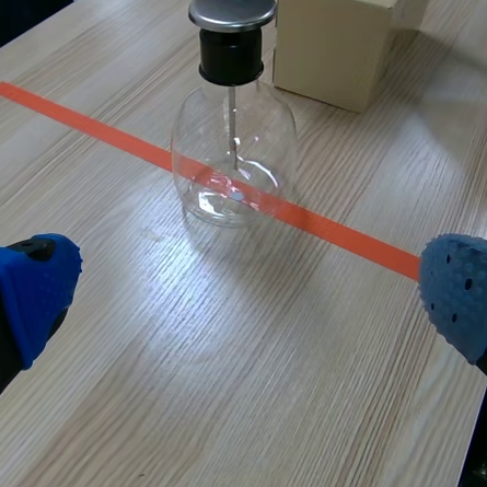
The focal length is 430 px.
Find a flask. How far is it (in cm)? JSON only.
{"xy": [233, 134], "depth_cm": 27.7}
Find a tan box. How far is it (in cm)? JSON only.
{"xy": [346, 13], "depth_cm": 34.7}
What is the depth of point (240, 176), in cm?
29.3
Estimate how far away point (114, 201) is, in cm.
35.9
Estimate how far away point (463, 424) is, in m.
0.244
